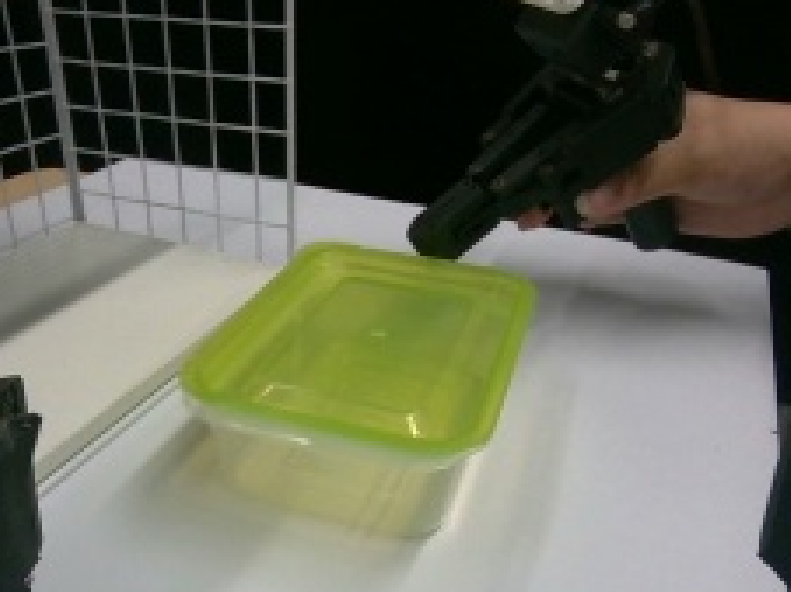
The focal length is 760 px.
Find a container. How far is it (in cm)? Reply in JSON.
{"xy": [369, 341], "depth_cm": 33.9}
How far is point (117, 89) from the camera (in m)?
0.646
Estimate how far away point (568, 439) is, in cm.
32.4
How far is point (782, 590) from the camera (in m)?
0.254
